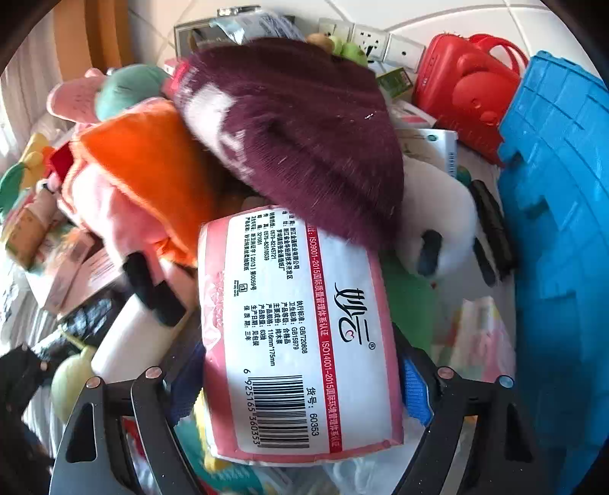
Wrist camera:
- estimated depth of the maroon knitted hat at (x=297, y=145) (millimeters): 76
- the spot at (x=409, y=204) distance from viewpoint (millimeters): 105
